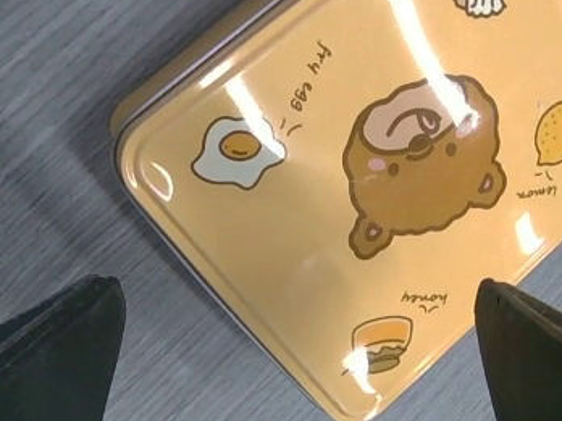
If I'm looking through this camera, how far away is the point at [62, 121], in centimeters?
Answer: 19.1 centimeters
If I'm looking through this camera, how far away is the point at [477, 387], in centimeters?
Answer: 28.5 centimeters
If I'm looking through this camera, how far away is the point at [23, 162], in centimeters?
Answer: 18.9 centimeters
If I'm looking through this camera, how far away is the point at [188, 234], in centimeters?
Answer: 15.9 centimeters
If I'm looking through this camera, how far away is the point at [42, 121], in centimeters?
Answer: 18.9 centimeters
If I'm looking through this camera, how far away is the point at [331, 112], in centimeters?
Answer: 16.4 centimeters
